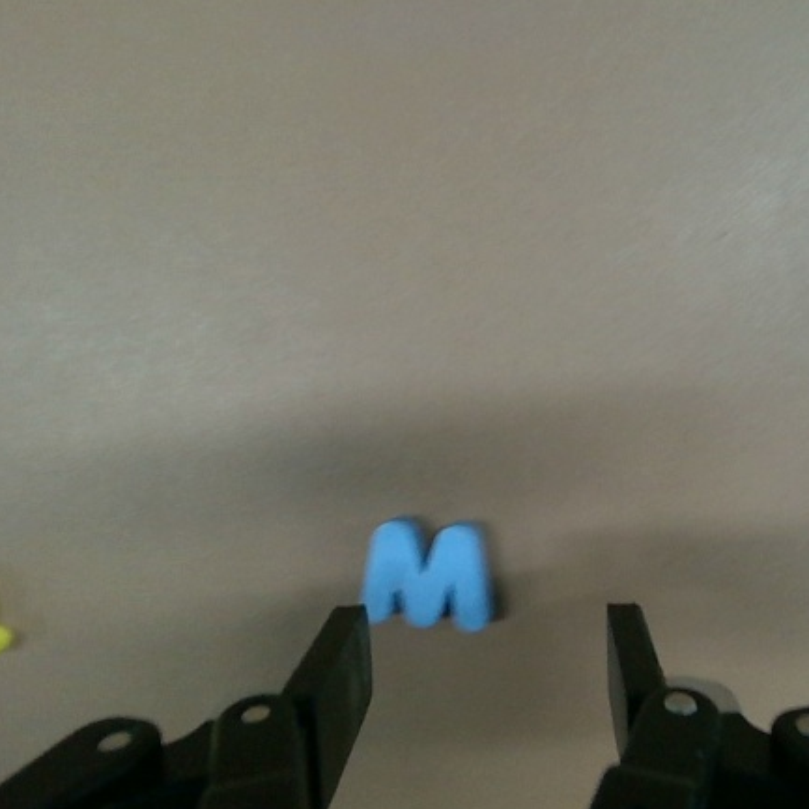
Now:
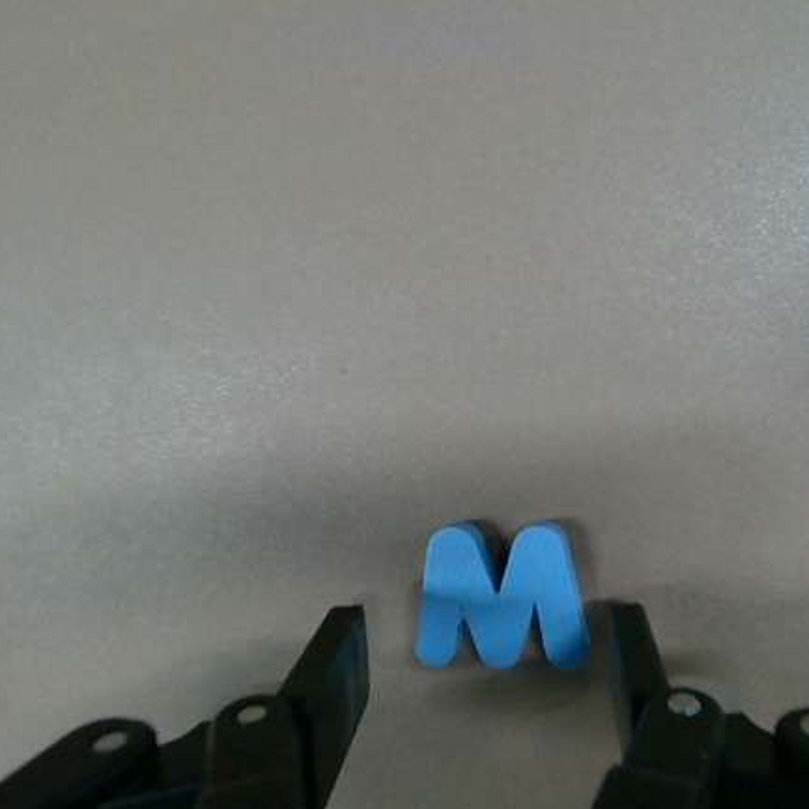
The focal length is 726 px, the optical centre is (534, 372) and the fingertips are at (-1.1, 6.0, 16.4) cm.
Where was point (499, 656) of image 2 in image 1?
[421, 619]
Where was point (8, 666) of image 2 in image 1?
[47, 593]
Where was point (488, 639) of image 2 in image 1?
[414, 606]
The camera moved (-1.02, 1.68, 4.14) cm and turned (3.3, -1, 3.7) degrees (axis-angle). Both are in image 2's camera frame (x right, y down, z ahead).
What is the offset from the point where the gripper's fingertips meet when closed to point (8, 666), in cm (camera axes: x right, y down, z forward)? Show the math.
Match in image 1: (47, 593)
Lens distortion: small
Without the rotation = (47, 593) rotated by (-3.3, 1, -3.7) degrees = (72, 668)
Parallax in x = 72 - 8 = 64 px
Pixels from centre = 72 - 534 = -462 px
Depth = (focal length · move right - pixels from centre · move ahead) / parallax = (726 · (-1.02) - (-462) · 4.14) / 64 = (-740.52 - (-1912.68)) / 64 = 1172.16 / 64 = 18.3 cm
Right of the camera ≈ -13.4 cm
Down from the camera ≈ 7.5 cm
Offset = (right, down, depth) - fingertips = (-13.4, 7.5, 18.3) - (-1.1, 6.0, 16.4) = (-12.3, 1.5, 1.9) cm
Between the fingers? no
